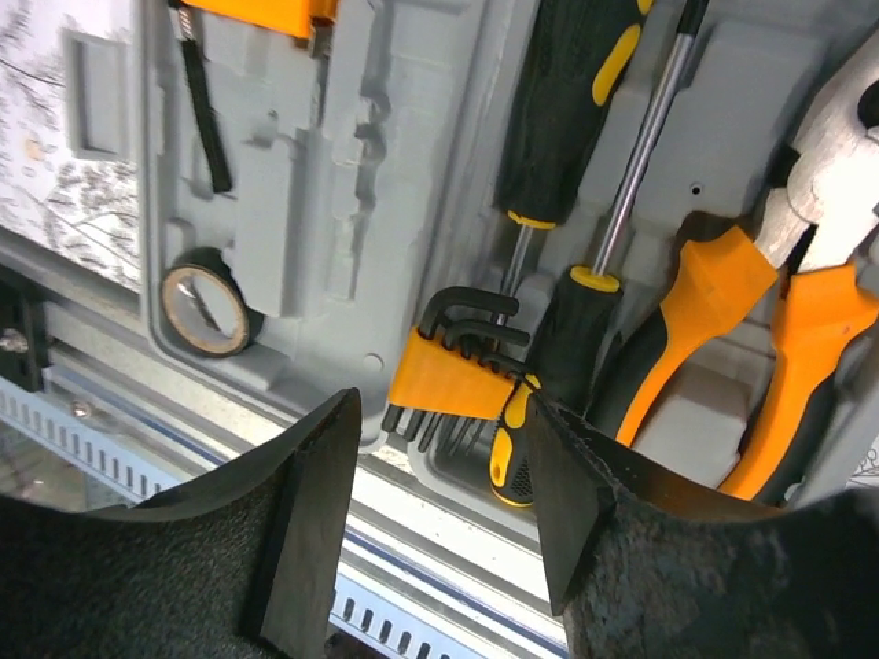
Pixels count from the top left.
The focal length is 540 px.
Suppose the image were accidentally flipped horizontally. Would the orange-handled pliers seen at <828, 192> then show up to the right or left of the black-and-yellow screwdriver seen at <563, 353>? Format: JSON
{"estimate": "left"}

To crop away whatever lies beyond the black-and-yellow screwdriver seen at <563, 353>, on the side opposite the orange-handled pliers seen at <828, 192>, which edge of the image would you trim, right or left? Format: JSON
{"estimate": "left"}

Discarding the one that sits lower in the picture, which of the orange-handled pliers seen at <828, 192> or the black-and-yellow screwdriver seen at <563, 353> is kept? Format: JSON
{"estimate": "the orange-handled pliers"}

